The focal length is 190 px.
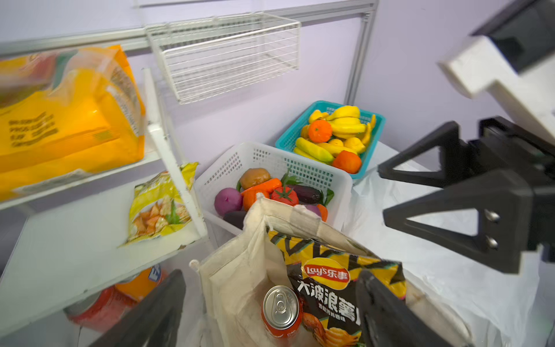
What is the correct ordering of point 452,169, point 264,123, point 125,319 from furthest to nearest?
point 264,123, point 452,169, point 125,319

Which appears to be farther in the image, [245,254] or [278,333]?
[278,333]

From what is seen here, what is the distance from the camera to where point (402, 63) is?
0.655m

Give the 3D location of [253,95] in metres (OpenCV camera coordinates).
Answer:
(-0.059, -0.218, 0.604)

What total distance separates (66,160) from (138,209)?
194 mm

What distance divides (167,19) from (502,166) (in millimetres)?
526

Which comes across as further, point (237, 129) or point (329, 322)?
point (237, 129)

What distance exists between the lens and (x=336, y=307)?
25.7 cm

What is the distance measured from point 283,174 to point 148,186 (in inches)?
13.86

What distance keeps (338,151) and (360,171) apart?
0.099m

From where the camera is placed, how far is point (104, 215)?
0.356 meters

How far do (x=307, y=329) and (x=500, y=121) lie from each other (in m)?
0.358

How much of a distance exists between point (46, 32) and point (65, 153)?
33.1 cm

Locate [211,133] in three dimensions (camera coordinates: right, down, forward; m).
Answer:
(-0.184, -0.106, 0.589)

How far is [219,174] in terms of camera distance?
0.545m

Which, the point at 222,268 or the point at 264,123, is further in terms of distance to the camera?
the point at 264,123

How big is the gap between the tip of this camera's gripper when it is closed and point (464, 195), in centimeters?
13.3

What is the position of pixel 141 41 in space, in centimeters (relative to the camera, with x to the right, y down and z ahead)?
(-25.0, -23.2, 37.2)

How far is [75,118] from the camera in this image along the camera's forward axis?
0.470ft

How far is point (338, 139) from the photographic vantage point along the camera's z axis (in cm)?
63.7

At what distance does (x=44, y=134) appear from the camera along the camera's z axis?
0.463 ft

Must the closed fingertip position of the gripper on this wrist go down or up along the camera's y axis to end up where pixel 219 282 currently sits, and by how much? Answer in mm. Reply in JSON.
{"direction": "down", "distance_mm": 74}

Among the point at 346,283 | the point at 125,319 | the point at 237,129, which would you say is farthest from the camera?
the point at 237,129

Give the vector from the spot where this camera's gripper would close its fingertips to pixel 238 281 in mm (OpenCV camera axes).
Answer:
(-47, 94, 178)

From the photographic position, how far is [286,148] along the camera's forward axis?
63.8 centimetres

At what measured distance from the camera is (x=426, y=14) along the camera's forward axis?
557mm

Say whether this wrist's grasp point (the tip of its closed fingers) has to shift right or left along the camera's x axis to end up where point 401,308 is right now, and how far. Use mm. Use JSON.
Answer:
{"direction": "right", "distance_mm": 46}
